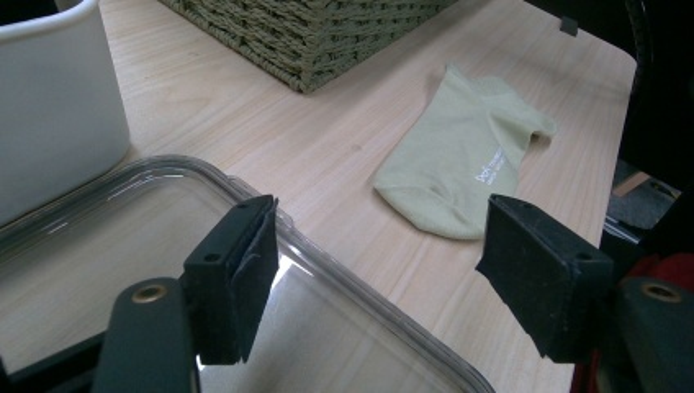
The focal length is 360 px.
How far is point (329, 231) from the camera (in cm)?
17.5
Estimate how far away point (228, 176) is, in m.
0.179
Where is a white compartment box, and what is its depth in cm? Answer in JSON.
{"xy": [64, 123], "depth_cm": 13.2}
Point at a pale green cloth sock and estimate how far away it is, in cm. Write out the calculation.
Pixel: (452, 164)
Edges: (416, 123), (514, 191)
Span in pixels = sqrt((514 - 416)**2 + (191 - 123)**2) = 119 px
True span ~ 7.7 cm
Distance from the camera = focal length * true span / span in pixels = 360 * 7.7 / 119 = 23.3 cm
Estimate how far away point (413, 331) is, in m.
0.152
